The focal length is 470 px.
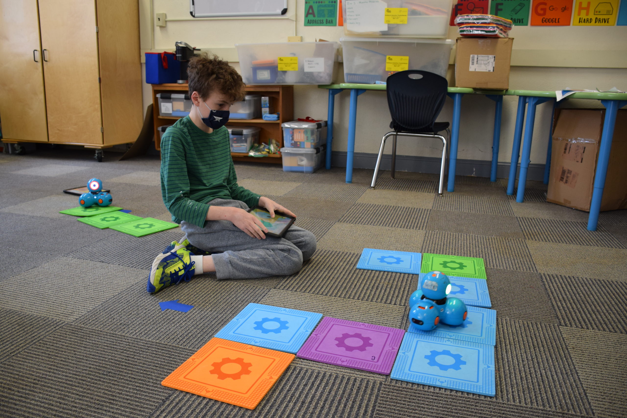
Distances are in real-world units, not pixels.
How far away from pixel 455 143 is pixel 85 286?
2.23 m

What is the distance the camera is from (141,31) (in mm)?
4043

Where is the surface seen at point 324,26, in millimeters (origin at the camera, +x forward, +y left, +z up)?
(3631, -84, 1409)

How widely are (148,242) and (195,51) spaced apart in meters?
2.45

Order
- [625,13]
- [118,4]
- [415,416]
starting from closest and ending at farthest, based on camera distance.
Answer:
[415,416] → [625,13] → [118,4]

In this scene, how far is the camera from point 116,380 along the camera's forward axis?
3.34ft

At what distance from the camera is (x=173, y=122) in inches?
160

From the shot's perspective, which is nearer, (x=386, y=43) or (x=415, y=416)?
(x=415, y=416)

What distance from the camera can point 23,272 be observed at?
1.57 meters

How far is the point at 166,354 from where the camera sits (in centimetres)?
112

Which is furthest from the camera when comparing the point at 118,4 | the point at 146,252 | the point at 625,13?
the point at 118,4

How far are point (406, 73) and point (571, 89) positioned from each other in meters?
1.32

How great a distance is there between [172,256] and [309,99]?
2.60m

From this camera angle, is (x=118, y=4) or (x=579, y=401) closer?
(x=579, y=401)

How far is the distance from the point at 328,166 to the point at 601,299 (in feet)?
8.07

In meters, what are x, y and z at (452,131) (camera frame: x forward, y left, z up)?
(2.92, -0.86, 0.48)

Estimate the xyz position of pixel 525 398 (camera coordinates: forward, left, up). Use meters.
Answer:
(0.98, -0.44, -0.40)

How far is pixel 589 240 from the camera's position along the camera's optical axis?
2068 millimetres

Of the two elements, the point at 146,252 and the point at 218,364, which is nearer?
the point at 218,364

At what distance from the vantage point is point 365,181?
10.8 feet

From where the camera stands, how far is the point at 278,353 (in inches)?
44.1

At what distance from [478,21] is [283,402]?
8.38 feet

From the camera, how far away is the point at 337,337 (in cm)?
121
